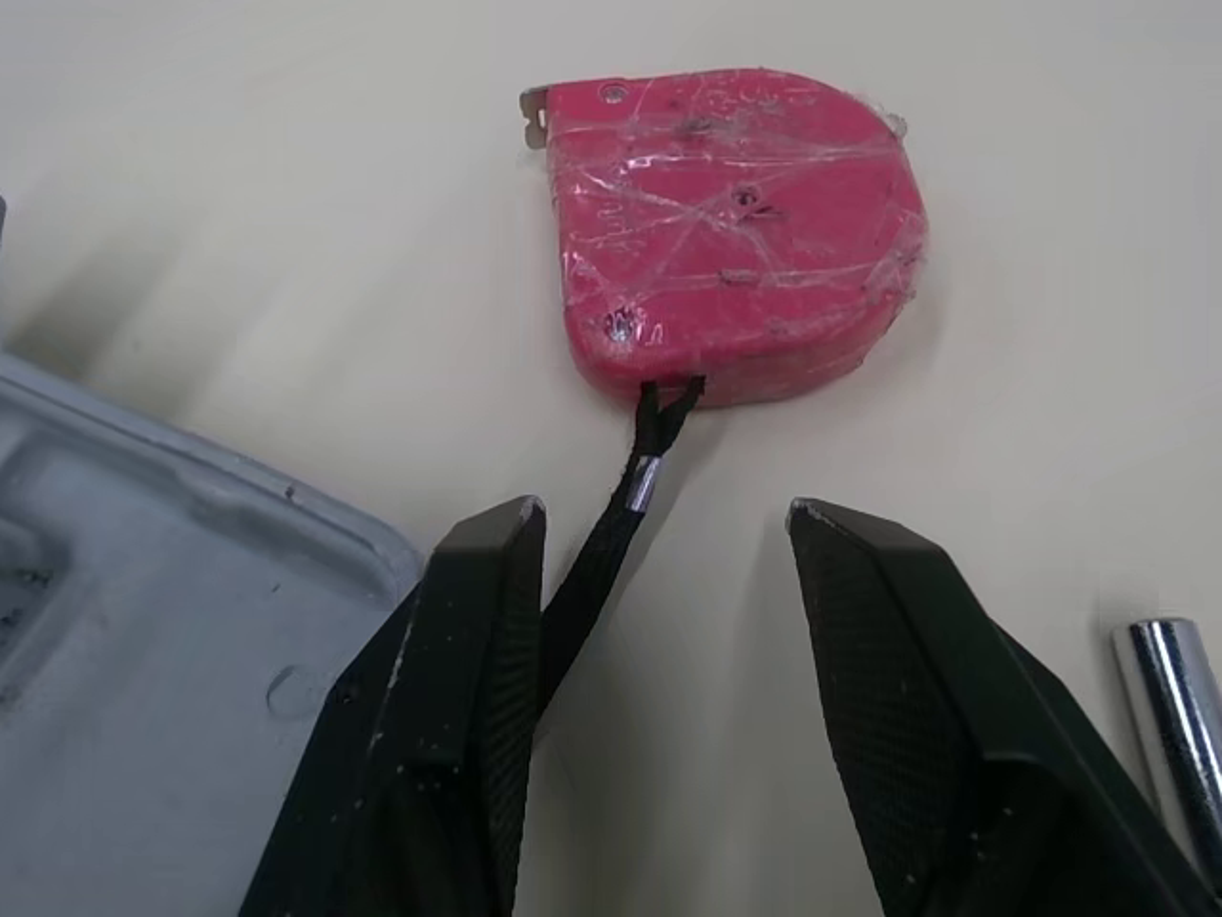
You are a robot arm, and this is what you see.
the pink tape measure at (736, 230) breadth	2.2 in
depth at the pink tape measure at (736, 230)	4.4 in
